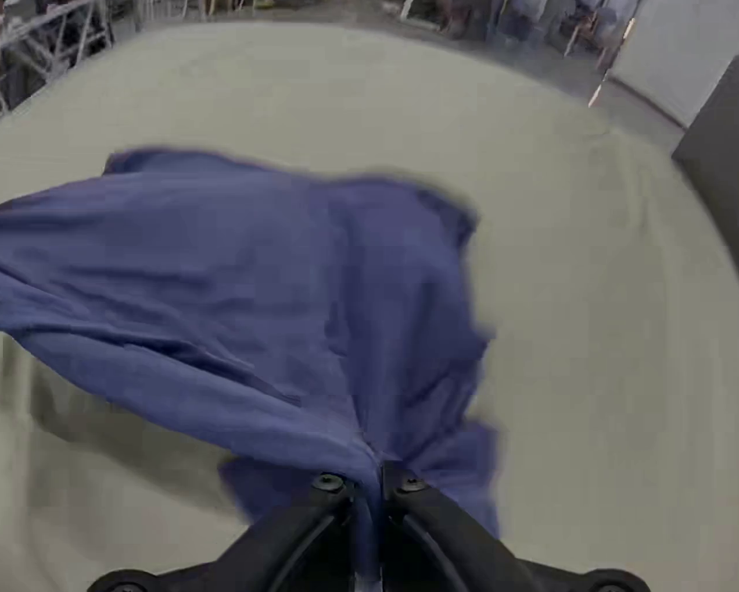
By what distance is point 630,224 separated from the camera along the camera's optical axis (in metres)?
0.394

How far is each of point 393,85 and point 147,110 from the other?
1.339 ft

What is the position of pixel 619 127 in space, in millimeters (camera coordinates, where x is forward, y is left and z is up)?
(705, -724, 505)

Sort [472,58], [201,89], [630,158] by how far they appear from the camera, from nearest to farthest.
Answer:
1. [201,89]
2. [630,158]
3. [472,58]

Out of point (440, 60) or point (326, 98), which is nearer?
point (326, 98)

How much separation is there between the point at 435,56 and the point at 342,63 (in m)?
0.283

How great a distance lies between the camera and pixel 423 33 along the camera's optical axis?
8.978ft

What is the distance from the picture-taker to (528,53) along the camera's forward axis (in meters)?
3.321

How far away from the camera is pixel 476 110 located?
1.617 ft

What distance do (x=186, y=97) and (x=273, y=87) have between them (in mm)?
144

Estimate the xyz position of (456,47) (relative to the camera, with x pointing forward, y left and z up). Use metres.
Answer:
(2.567, -0.836, 2.413)

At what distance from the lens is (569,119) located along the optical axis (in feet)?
1.950

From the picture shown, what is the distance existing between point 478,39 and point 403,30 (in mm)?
1116

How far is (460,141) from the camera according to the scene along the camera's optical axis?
0.415 meters

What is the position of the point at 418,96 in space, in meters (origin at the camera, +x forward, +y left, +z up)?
(0.486, -0.081, 0.334)

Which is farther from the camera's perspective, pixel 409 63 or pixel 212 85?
pixel 409 63

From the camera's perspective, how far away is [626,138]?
65.9cm

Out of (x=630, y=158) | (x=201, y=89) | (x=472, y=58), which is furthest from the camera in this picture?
(x=472, y=58)

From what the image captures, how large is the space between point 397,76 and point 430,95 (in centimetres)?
9.1

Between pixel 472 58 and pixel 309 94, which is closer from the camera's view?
pixel 309 94

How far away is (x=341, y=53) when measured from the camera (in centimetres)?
58.3

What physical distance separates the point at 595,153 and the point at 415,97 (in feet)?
1.213

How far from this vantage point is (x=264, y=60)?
52.6 centimetres
